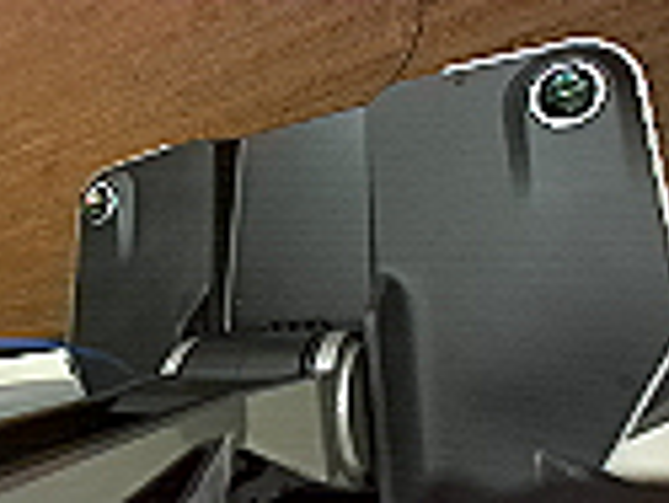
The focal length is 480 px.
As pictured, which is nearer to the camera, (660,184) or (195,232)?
(660,184)

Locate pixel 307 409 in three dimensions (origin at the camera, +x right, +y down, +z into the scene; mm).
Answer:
(-18, 107, 327)

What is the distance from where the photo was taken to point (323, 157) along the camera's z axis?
516 millimetres

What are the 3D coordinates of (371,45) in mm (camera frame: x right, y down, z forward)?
(59, -328, 771)

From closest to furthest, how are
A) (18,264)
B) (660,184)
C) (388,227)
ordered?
(660,184) → (388,227) → (18,264)

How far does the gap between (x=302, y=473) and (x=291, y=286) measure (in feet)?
0.71

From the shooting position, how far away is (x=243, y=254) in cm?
54.2

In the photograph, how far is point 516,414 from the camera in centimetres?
38.5

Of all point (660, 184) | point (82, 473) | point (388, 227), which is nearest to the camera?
point (82, 473)

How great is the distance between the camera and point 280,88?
2.759ft

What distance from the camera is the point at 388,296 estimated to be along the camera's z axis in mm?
430

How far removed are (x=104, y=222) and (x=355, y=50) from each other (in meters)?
0.47

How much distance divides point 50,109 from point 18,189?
235 millimetres

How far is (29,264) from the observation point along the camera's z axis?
1.09m

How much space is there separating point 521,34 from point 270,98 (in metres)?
0.41

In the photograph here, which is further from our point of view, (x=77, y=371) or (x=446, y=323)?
(x=77, y=371)

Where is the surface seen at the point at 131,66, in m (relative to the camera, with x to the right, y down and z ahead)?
(-0.433, -0.394, 1.007)

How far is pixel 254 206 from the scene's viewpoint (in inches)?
21.61

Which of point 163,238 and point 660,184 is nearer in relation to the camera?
point 660,184

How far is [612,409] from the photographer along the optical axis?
0.36 metres

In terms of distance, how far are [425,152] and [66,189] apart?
92.0 cm

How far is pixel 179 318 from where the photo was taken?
52.9 centimetres

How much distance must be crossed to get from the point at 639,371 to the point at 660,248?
3.60 inches
